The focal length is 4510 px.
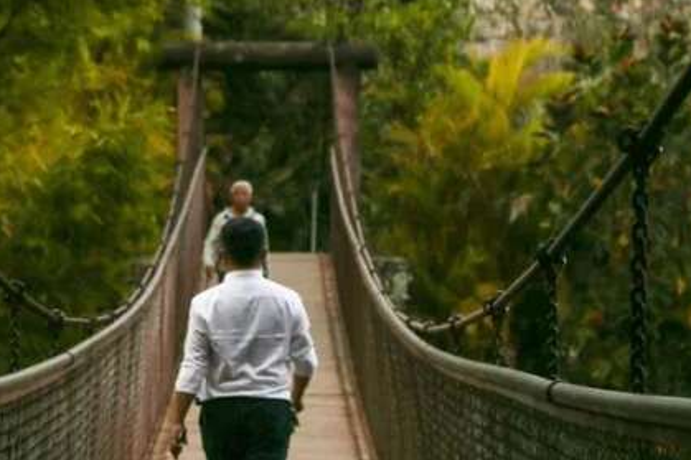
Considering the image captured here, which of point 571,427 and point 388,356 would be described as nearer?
point 571,427

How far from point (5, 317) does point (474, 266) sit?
5.63 m

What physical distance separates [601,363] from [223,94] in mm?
15778

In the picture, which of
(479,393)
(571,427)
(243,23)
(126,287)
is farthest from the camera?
(243,23)

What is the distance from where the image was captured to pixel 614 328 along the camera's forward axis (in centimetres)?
2865

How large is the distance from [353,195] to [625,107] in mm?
4397

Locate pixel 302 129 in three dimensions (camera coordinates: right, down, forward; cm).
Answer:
(-42, -98, 4392)

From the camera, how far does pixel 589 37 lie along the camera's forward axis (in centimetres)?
5638

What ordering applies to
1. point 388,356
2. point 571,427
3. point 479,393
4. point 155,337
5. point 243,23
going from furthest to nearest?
point 243,23 > point 155,337 > point 388,356 > point 479,393 > point 571,427

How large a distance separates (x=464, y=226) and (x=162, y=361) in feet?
37.6

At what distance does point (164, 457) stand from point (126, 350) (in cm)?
443

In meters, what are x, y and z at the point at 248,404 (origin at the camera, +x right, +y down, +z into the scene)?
(-0.27, 0.49, 12.68)

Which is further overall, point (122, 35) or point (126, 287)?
point (126, 287)

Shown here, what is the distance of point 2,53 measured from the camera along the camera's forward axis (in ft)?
74.1

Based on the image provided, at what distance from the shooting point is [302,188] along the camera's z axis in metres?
44.0

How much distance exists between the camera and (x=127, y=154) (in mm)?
28852

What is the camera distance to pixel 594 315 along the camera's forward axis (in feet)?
92.1

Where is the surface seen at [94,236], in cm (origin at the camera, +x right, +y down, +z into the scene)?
(-165, 4, 2965)

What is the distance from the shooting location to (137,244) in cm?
3180

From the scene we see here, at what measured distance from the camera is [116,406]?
1590 centimetres

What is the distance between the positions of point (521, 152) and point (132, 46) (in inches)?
124

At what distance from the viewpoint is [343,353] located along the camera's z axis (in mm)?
28403

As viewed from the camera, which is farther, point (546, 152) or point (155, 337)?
point (546, 152)
